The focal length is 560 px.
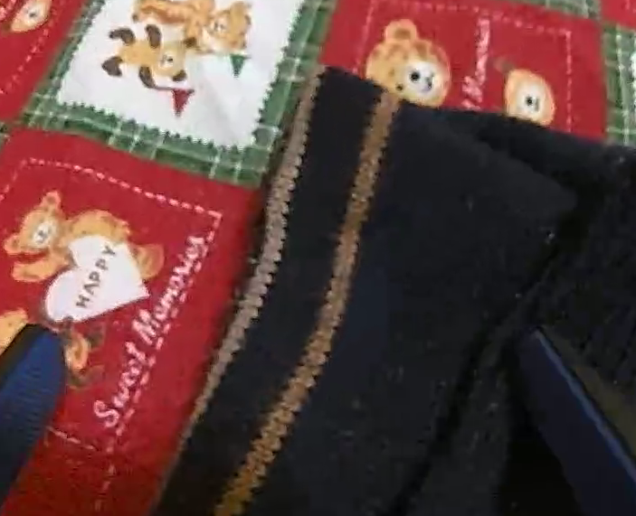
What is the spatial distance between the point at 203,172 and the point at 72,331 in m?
0.06

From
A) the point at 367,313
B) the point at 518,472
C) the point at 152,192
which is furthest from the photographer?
the point at 152,192

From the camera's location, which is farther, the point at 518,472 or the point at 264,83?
the point at 264,83

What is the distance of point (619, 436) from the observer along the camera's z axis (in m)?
0.07

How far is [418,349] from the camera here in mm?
113

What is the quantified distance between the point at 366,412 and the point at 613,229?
0.223 feet

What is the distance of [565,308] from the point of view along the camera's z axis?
110mm

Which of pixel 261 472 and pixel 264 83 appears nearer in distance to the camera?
pixel 261 472

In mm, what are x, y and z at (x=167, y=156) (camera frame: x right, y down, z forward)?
(-44, -29, 155)

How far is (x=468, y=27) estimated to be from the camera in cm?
16.9

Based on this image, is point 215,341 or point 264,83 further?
point 264,83

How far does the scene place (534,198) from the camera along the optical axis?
11.8 cm

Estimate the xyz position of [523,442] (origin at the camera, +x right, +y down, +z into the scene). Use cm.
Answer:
(3.9, 3.6, 9.7)

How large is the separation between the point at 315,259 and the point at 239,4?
0.361 ft

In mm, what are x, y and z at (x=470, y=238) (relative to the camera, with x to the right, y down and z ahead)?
(33, -4, 118)

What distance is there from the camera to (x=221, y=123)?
0.521 ft

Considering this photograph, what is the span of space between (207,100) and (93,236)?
5.5 cm

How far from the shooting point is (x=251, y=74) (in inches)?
6.52

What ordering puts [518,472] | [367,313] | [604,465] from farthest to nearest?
[367,313], [518,472], [604,465]

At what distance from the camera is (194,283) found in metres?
0.14

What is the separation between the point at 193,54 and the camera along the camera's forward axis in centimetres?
17.0

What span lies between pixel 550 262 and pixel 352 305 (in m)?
0.04

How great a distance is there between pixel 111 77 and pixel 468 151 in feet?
0.39
